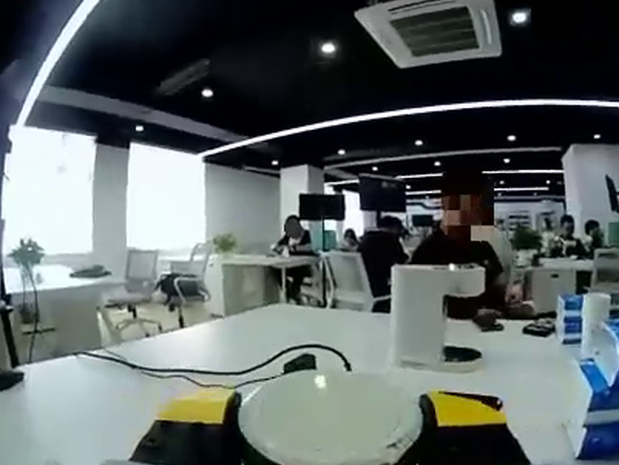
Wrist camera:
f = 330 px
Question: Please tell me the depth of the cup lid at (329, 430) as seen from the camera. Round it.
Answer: Roughly 8 centimeters

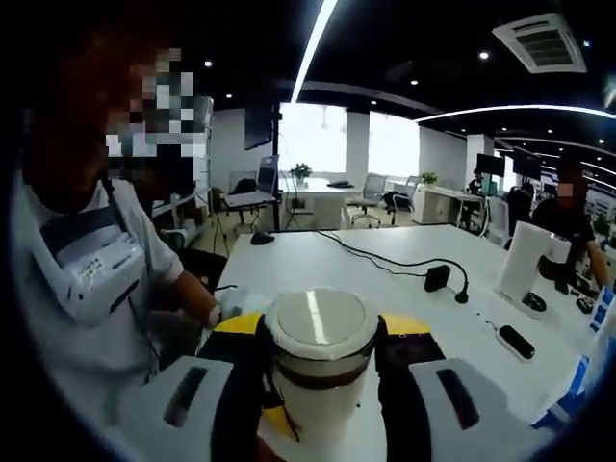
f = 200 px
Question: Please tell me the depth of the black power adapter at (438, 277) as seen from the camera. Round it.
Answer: Roughly 45 centimeters

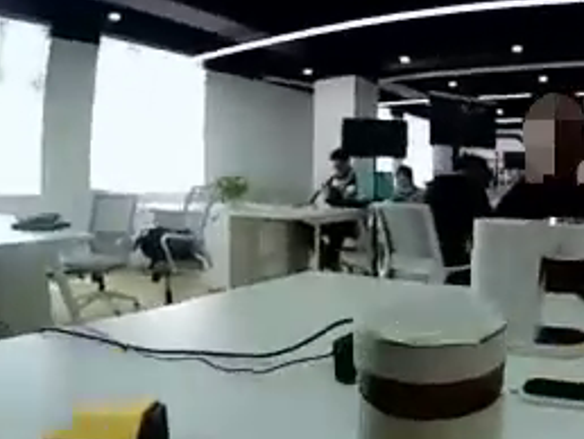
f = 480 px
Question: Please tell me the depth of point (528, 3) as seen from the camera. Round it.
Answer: Roughly 345 centimeters

